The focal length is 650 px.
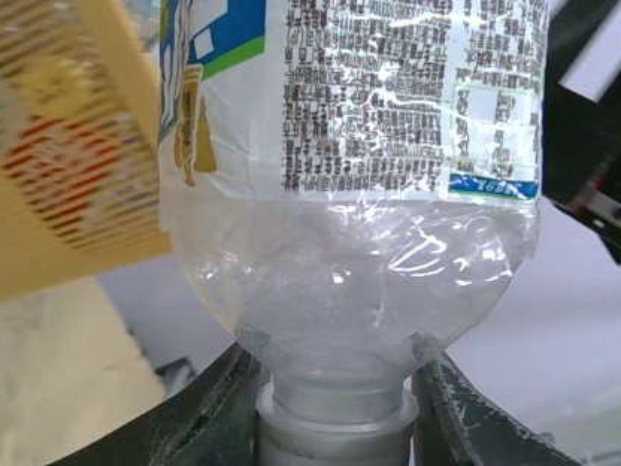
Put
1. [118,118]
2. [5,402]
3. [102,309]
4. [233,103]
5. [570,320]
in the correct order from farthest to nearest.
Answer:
[570,320], [102,309], [5,402], [118,118], [233,103]

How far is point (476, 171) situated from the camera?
0.312 feet

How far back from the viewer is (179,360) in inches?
31.81

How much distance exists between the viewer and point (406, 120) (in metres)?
0.091

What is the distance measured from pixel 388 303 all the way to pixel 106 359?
0.635 m

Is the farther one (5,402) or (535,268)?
(535,268)

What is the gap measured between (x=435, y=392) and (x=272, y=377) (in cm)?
2.8

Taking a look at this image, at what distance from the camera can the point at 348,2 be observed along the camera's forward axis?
88 millimetres

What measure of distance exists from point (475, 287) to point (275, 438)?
43mm

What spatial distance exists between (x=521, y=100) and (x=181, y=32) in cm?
5.3

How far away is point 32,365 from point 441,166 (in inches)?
22.50

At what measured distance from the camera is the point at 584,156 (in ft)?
0.917

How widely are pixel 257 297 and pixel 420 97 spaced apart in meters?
0.038

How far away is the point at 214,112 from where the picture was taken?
9.4 cm

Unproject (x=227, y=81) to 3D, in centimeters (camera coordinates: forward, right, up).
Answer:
(9.3, -1.1, 2.1)

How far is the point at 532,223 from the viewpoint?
103 mm

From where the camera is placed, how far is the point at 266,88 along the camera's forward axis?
3.54 inches

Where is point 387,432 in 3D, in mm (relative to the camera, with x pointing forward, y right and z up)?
(107, 13, -34)

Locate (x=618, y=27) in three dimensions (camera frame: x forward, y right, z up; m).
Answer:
(0.626, 0.313, 0.208)

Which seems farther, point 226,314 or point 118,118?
point 118,118

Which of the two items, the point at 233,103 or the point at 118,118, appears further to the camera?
the point at 118,118

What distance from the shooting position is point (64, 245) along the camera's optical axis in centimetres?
36.4

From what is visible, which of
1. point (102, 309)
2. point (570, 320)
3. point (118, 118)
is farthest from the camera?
point (570, 320)
